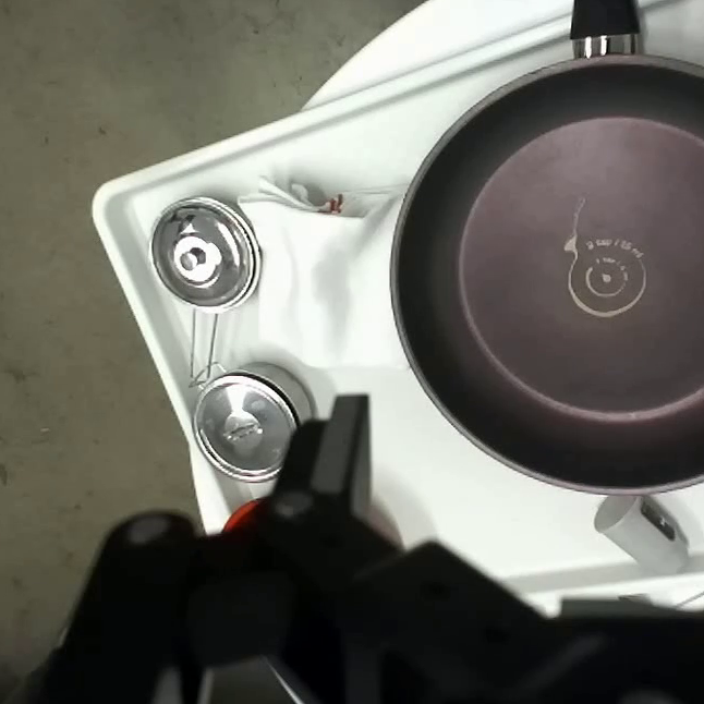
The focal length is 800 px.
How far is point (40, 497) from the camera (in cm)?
193.9
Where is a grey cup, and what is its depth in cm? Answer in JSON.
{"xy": [642, 533], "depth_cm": 64.5}
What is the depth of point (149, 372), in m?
1.72
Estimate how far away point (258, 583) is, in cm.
11.3
